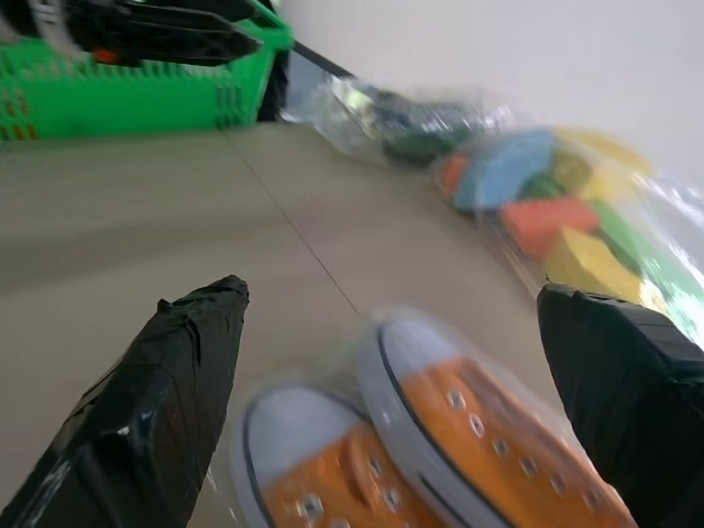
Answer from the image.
Q1. So which is further, the spot at [338, 453] or the spot at [626, 367]?
A1. The spot at [338, 453].

Q2. From where this photo was taken, how far away is the spot at [248, 128] (mm)?
A2. 595 mm.

Q3. Relative to the camera, is the spot at [481, 140] nearer than the spot at [446, 413]? Yes or no?
A3. No.

Q4. How far is the spot at [481, 140] away from the spot at [139, 35] (mm)?
A4. 436 mm.

